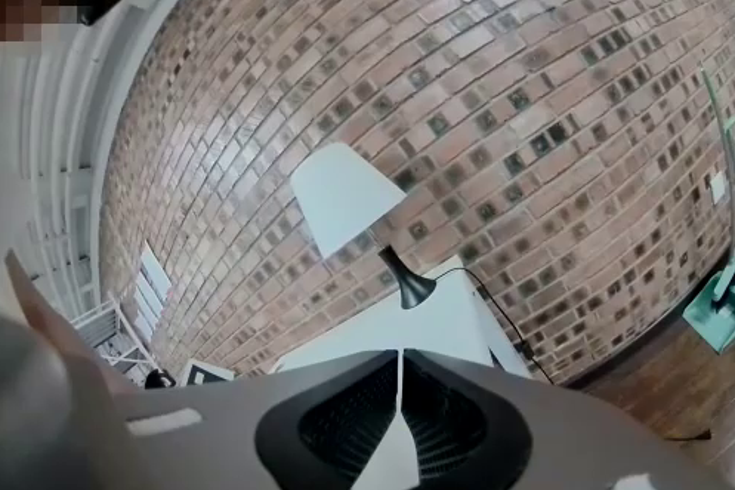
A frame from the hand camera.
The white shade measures 159 millimeters across.
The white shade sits 376 millimeters from the camera.
